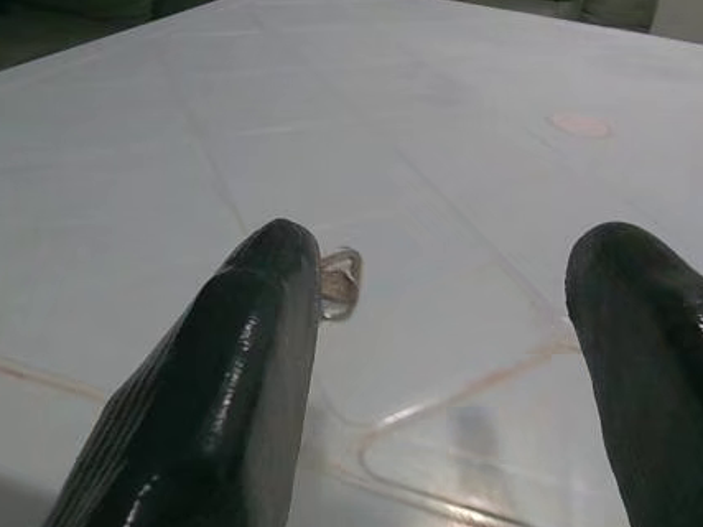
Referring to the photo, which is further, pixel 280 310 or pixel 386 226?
pixel 386 226

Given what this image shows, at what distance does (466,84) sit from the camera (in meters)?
0.533

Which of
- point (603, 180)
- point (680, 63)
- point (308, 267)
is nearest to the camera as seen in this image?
point (308, 267)

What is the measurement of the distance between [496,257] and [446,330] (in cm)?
6.4

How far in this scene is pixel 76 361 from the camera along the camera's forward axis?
0.233m

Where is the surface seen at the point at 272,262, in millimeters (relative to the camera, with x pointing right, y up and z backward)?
(-10, 0, -88)

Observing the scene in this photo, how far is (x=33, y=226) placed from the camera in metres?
0.298

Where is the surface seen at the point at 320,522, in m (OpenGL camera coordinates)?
(-0.008, -0.071, -0.189)

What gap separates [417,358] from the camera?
0.812ft

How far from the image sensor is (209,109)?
1.415 ft

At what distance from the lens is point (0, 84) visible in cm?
42.9

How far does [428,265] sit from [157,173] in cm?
15.2

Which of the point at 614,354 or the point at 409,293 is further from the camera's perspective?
the point at 409,293

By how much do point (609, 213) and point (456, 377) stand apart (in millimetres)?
174

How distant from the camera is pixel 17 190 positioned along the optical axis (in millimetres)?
322

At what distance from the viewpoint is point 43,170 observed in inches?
13.44

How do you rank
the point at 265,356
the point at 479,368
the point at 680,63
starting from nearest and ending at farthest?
the point at 265,356
the point at 479,368
the point at 680,63

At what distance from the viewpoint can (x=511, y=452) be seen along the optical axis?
0.215m

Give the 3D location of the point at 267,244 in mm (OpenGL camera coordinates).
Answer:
(-12, 3, -94)

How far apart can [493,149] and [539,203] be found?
0.241ft

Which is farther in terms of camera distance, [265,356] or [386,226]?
[386,226]

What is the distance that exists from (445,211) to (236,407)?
0.954 feet

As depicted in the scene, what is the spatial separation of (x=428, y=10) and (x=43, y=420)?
69.0cm
